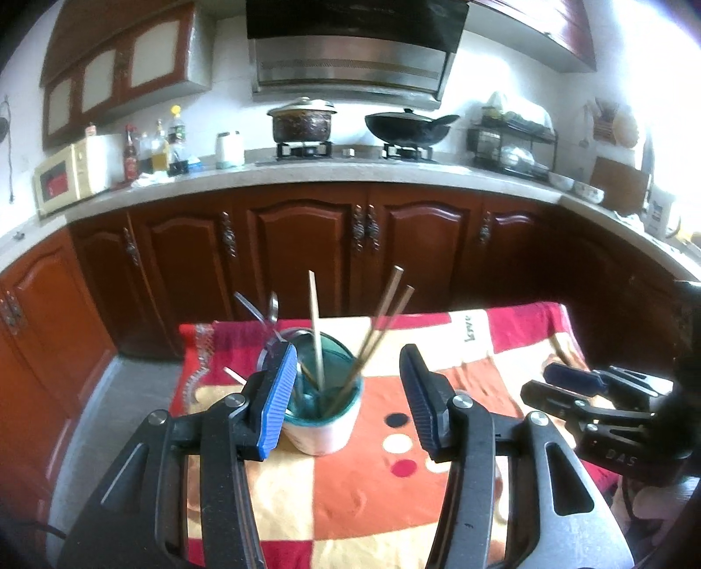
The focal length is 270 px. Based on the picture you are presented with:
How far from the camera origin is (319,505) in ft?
0.82

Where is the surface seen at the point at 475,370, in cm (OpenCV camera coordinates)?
(23.8, 15.4, 44.1)

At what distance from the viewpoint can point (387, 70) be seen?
913 mm

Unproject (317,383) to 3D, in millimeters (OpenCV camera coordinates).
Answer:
(-37, 126, 333)

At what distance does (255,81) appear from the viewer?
0.88 m

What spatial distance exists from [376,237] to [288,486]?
0.71m

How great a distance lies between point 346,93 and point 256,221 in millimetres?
799

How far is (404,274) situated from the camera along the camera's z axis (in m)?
0.90

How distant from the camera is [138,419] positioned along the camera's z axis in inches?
29.87

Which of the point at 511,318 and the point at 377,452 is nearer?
the point at 377,452

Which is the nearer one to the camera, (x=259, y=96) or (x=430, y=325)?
(x=430, y=325)

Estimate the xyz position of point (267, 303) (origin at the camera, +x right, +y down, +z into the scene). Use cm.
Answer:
(-27.2, 6.1, 91.2)

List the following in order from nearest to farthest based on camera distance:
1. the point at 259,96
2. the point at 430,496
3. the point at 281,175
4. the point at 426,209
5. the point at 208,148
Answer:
the point at 430,496 → the point at 281,175 → the point at 426,209 → the point at 259,96 → the point at 208,148

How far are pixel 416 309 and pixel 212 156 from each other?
1.16 metres

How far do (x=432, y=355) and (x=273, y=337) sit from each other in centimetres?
29.6

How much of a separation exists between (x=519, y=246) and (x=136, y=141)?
1.66 m

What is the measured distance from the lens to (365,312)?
3.175 feet

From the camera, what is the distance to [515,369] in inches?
17.05

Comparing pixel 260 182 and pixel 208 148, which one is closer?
pixel 260 182

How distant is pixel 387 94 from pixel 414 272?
2.788ft

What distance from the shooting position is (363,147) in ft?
3.80

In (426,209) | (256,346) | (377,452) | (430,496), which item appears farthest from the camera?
(426,209)

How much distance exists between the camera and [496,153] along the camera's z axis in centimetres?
104.4
